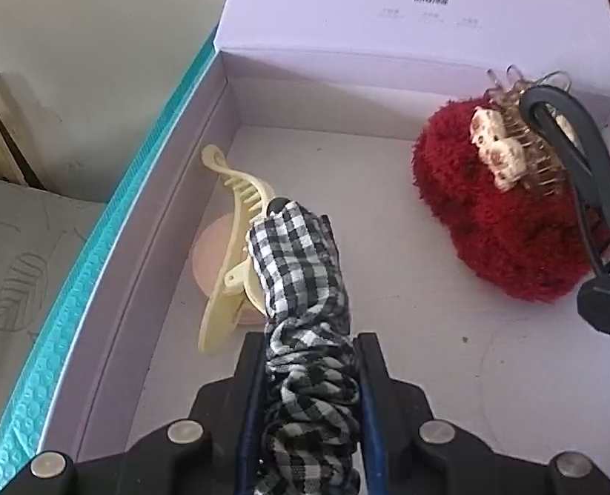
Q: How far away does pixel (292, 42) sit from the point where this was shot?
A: 0.217 m.
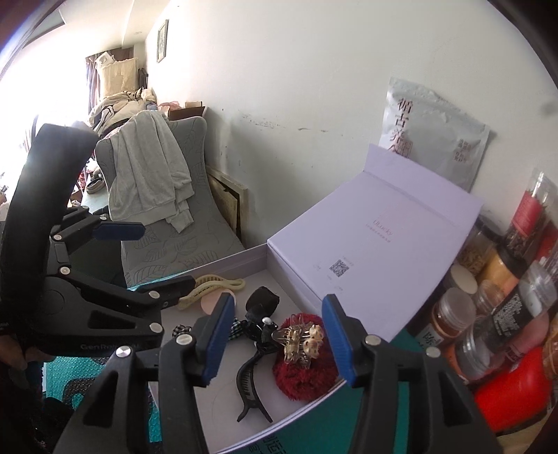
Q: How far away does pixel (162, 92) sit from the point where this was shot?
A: 1.314 m.
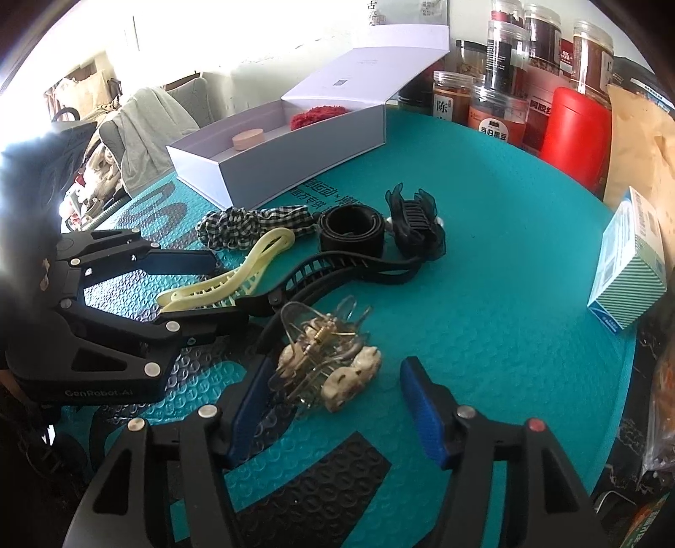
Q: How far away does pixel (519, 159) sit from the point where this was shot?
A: 0.224 m.
